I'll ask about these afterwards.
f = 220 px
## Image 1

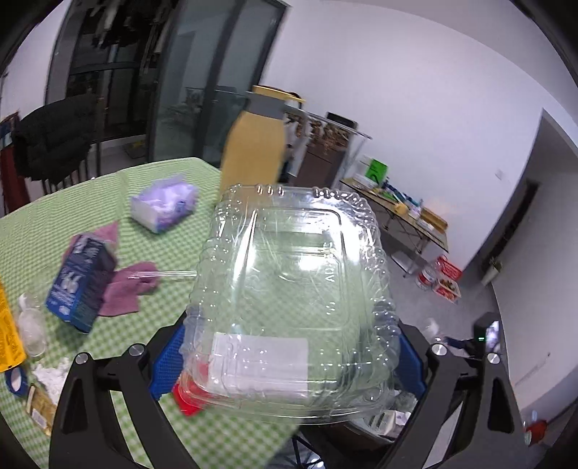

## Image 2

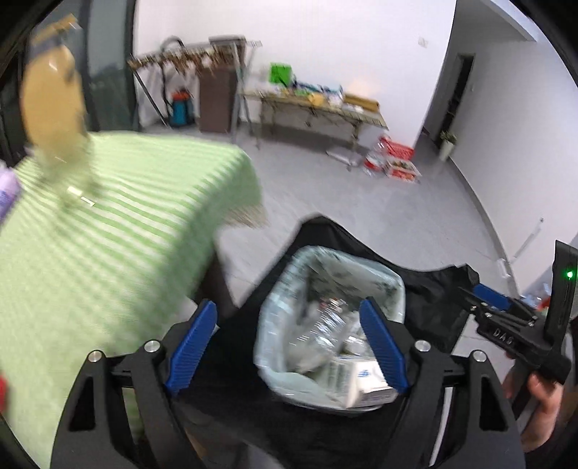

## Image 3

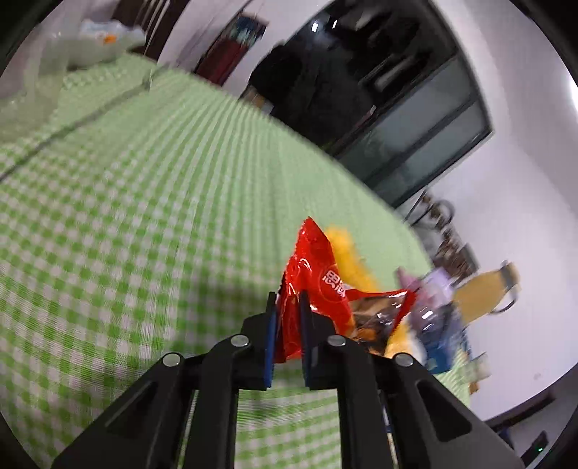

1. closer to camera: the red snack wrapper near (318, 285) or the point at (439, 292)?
The red snack wrapper near (318, 285) is nearer.
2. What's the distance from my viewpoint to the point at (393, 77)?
2026 mm or so.
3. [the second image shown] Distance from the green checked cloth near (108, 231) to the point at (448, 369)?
Best guess: 255 mm.
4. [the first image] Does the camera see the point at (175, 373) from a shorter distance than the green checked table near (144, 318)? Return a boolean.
true
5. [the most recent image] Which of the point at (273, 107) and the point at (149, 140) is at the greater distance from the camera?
Farther: the point at (273, 107)
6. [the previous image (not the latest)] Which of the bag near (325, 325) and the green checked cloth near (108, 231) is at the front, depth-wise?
The green checked cloth is in front.
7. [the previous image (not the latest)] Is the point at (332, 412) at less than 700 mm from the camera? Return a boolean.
true
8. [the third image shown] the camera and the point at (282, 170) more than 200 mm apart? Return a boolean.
true
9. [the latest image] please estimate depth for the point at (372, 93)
Maybe 2364 mm.
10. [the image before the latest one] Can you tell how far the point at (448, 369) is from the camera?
56 mm or so.
